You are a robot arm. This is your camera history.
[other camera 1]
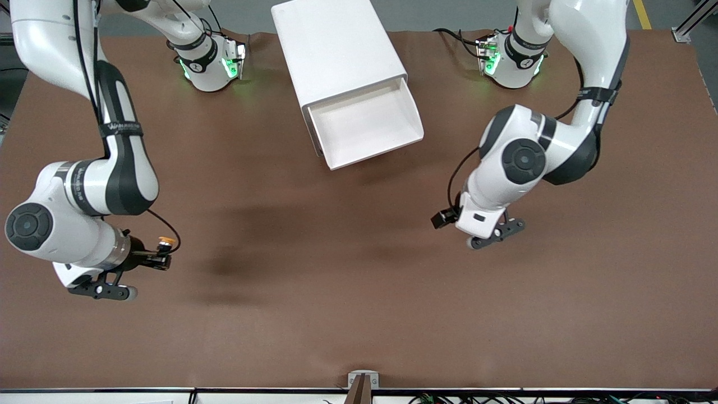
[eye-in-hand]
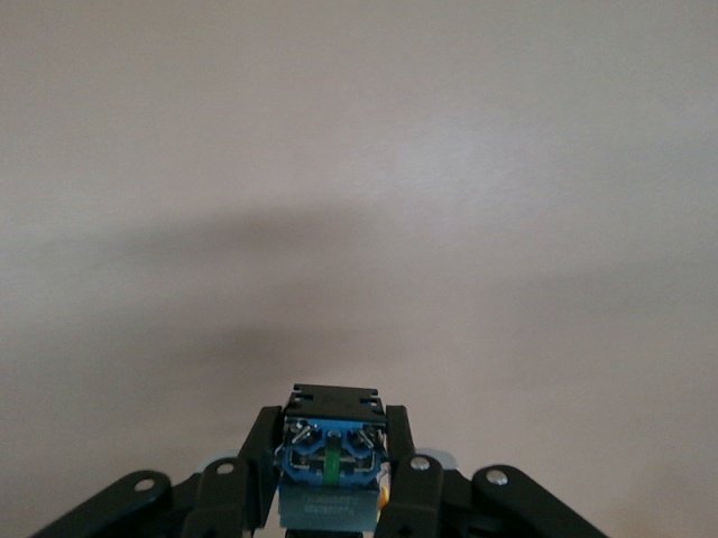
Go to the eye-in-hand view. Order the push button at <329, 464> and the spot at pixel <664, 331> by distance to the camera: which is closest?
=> the push button at <329, 464>
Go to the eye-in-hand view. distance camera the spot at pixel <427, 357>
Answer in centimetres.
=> 33.4 cm
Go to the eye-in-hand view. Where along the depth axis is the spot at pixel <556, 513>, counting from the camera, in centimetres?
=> 9.4 cm
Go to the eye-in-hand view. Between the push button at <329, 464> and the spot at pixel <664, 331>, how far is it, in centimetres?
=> 31.2 cm
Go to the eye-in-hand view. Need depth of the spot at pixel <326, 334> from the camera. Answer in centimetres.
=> 33.0 cm
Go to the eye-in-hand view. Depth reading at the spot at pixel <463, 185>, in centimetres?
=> 31.5 cm
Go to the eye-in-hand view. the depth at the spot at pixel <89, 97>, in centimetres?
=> 30.2 cm
